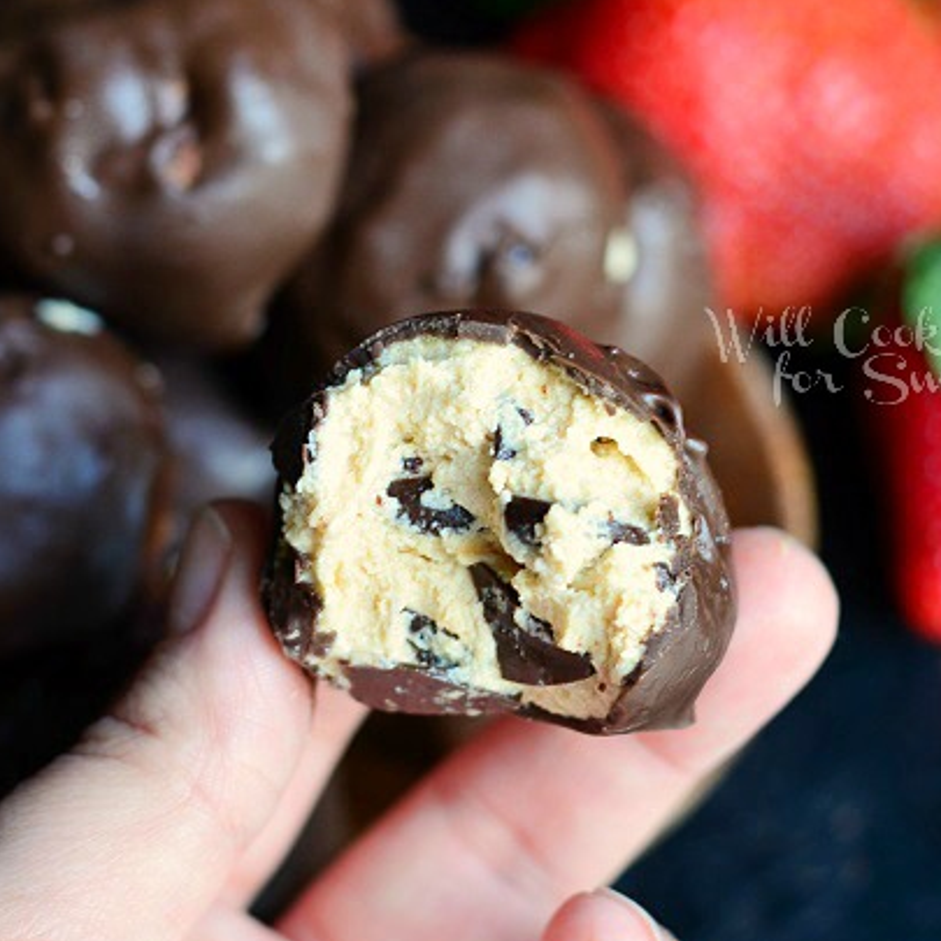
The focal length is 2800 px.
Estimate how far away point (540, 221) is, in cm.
25.4
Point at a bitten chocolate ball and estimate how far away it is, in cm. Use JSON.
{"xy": [503, 530], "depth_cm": 19.8}
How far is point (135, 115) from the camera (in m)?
0.24
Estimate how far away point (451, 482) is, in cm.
20.0
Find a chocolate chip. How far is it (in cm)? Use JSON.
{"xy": [523, 637], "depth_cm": 19.9}
